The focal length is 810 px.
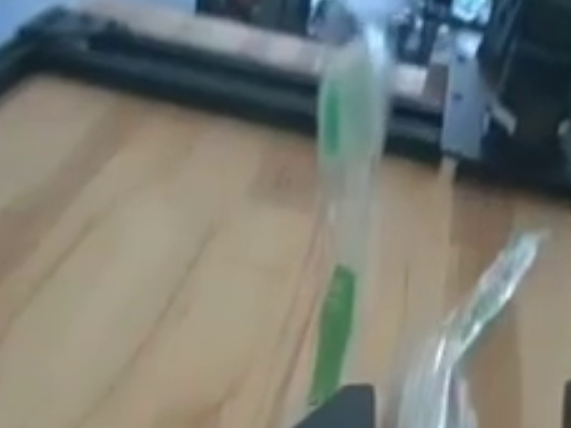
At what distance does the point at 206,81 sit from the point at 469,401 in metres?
0.338

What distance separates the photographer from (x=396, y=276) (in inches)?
18.33

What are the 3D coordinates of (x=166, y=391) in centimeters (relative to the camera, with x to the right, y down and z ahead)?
(-5.2, 7.9, 36.7)

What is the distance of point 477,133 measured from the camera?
1.948ft

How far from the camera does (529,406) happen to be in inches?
15.12

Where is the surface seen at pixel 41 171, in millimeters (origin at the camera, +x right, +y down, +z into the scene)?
(-143, -24, 511)

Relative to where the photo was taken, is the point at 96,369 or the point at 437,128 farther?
the point at 437,128

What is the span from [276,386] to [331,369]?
0.422ft

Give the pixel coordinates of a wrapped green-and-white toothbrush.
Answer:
[437,394]

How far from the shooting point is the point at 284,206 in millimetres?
515

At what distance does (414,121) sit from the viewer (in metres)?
0.613

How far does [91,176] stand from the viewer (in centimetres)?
51.3

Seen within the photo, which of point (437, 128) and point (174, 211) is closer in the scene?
point (174, 211)

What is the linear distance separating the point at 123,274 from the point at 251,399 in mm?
109

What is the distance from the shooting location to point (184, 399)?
1.198 feet

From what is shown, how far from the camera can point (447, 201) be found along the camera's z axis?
0.550 m

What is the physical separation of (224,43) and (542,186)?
1.014 feet

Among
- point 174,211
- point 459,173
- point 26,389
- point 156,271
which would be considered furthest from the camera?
point 459,173
